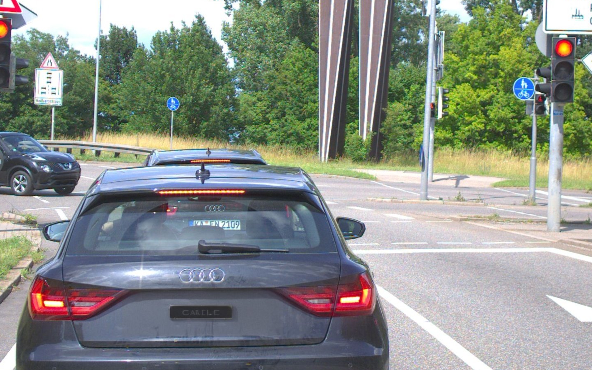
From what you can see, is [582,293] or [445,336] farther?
[582,293]

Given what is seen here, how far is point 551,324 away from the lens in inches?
479

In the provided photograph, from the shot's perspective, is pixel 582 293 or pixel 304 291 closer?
pixel 304 291

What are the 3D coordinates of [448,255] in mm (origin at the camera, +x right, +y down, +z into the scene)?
(2024, 932, 18765)

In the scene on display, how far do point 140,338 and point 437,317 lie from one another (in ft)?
21.7

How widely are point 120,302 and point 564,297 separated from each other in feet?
28.5

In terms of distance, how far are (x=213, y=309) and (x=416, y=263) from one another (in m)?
11.5

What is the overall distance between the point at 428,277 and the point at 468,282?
60 centimetres

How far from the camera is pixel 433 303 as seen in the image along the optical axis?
13.3m

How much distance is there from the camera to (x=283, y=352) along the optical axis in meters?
6.16

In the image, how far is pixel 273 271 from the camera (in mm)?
6090

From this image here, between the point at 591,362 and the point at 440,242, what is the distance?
431 inches

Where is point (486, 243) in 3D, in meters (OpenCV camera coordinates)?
(2.84, 0.86, 20.98)

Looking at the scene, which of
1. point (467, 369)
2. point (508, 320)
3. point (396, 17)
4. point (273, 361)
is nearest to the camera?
point (273, 361)

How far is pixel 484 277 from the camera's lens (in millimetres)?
15897

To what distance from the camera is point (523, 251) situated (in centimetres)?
1947

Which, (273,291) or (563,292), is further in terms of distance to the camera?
(563,292)

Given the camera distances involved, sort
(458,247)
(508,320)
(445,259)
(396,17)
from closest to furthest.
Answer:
(508,320)
(445,259)
(458,247)
(396,17)

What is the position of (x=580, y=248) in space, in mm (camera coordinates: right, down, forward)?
(4044, 897, 20120)

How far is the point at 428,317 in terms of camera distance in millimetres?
12275

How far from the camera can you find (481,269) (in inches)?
666

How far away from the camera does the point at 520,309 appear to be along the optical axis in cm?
1312

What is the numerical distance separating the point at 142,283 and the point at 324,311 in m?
0.81
